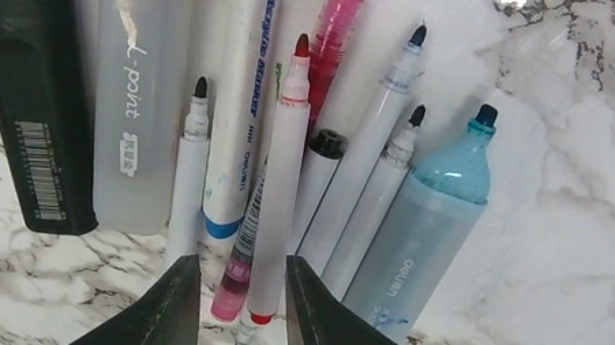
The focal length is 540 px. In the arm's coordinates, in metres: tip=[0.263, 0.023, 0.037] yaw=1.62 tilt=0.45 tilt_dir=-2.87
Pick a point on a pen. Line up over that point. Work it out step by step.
Pen: at (186, 214)
Spot straight below the gripper: (247, 247)
Gap right in the image ~ -0.019 m
Gap up in the image ~ 0.008 m
Image right, in the arm's axes = (cos(yaw), sin(yaw)) = (cos(1.62), sin(1.62)) = (-0.049, 0.999)
Image up, in the arm's axes = (-sin(yaw), cos(yaw)) = (-0.999, -0.049)
Move = gap right * image right + gap up * image up = -0.019 * (-0.049, 0.999) + 0.008 * (-0.999, -0.049) = (-0.007, -0.019) m
New position = tip + move = (0.263, 0.023) + (-0.007, -0.019) = (0.256, 0.004) m
Distance to move = sqrt((-0.007)**2 + (-0.019)**2) = 0.02025 m
Lined up before moving (within 0.02 m)? 0.02025 >= 0.02, so no
